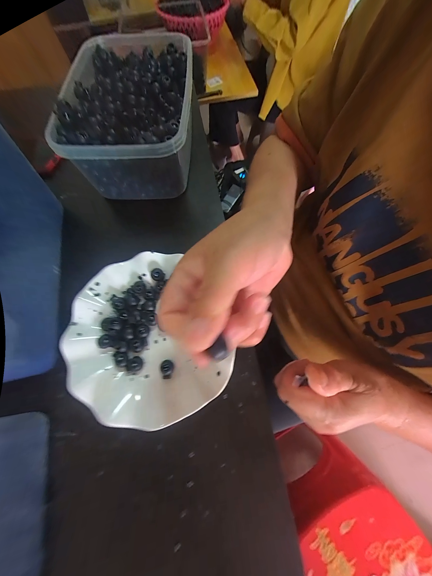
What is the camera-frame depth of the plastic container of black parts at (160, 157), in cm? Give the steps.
Opposite edges: (118, 34), (118, 199)
Actual span parallel to the image plane ≈ 24.9 cm
Apparent span = 199 − 34 = 165 px
Focal length ≈ 200 px
Depth = focal length × actual span ÷ apparent span = 200 × 24.9 ÷ 165 = 30.2 cm
